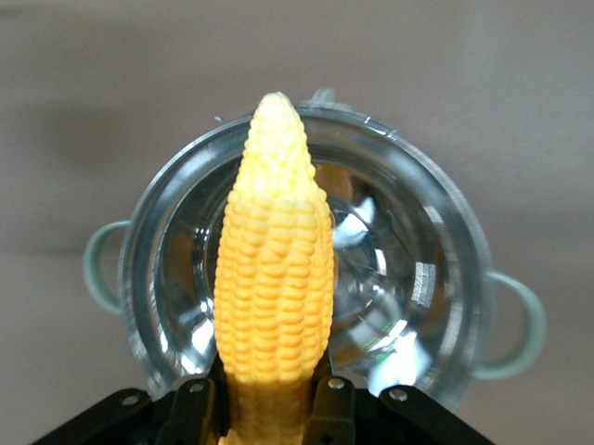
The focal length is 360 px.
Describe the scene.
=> A black gripper holds a yellow ear of corn upright in the view. Behind it is a shiny metal pot or bowl with two pale green handles. The pot sits on a plain grayish-brown surface.
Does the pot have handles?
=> Yes, two of them.
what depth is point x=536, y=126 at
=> 306 millimetres
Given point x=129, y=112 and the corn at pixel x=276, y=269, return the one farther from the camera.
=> Point x=129, y=112
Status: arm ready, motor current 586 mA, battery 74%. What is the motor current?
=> 586 mA
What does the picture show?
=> A black gripper is holding an ear of corn over a shiny metal pot with pale green handles.
